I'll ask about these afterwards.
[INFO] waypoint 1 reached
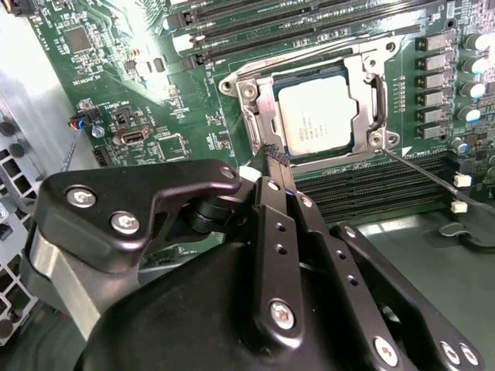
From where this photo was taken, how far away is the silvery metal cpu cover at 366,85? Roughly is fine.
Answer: 17 cm
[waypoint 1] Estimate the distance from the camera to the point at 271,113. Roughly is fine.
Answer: 18 cm
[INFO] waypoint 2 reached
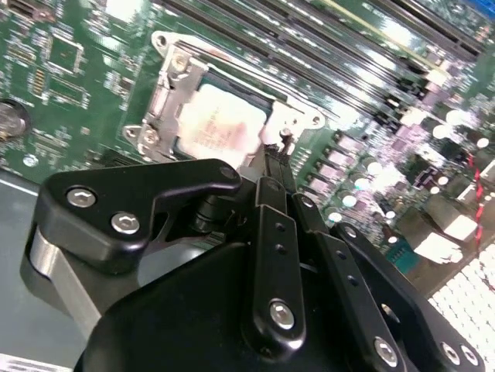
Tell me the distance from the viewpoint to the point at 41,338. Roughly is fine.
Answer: 14 cm
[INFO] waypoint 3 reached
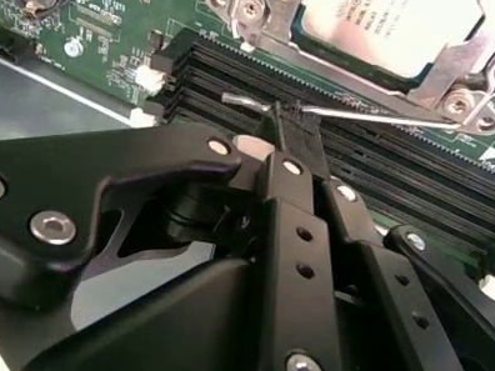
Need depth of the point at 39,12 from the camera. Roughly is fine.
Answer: 18 cm
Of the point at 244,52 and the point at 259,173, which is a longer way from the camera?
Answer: The point at 244,52
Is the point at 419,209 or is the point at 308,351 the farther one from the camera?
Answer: The point at 419,209
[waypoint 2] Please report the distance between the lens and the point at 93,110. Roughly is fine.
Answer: 18 cm
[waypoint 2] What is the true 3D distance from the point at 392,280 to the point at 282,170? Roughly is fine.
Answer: 7 cm
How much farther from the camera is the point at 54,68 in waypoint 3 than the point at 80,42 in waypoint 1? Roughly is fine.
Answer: 4 cm
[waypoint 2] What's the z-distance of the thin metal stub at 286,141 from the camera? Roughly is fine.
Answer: 18 cm
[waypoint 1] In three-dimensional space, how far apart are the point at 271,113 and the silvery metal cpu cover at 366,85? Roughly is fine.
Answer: 6 cm
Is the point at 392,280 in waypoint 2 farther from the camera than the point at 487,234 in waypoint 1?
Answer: No
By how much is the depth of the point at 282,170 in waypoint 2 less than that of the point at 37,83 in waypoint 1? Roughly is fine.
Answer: 5 cm
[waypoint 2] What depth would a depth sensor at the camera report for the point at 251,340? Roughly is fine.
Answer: 6 cm
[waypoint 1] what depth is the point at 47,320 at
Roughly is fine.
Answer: 21 cm
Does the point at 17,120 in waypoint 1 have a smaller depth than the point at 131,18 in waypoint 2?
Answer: No
